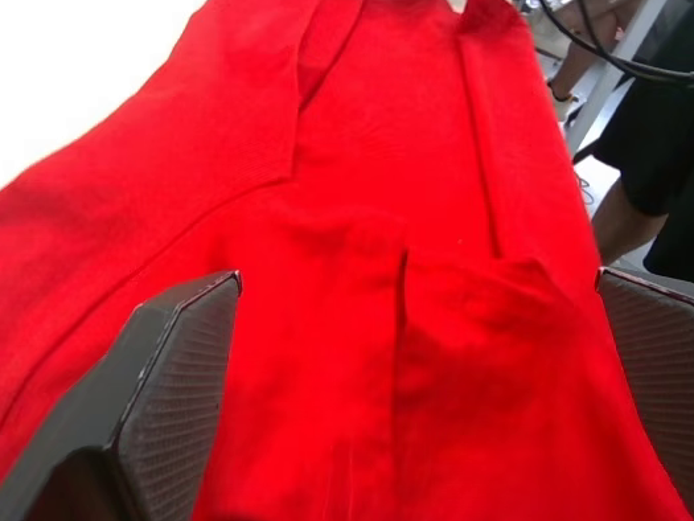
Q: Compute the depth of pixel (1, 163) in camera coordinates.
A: Looks like 20.7 centimetres.
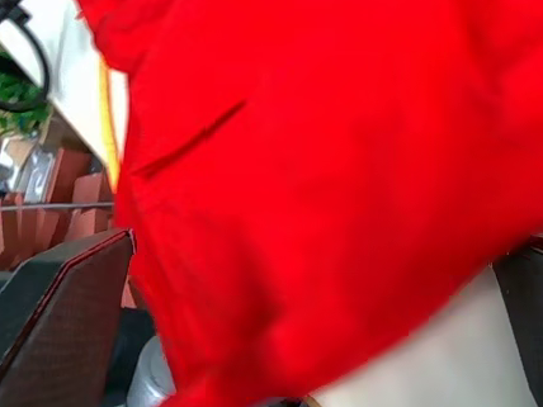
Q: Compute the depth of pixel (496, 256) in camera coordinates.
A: Looks like 9.2 centimetres.
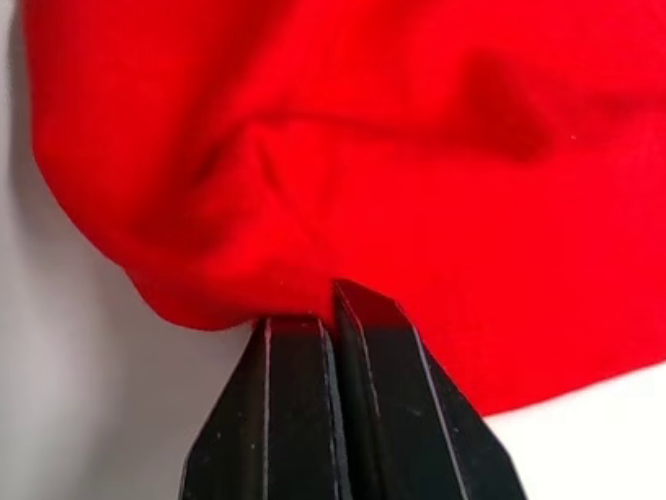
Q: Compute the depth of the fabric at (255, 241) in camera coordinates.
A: Looks like 9.2 centimetres.
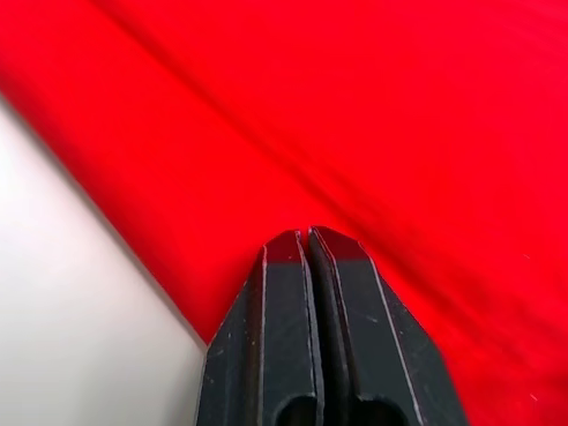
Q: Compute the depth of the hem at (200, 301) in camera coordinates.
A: Looks like 9.4 centimetres.
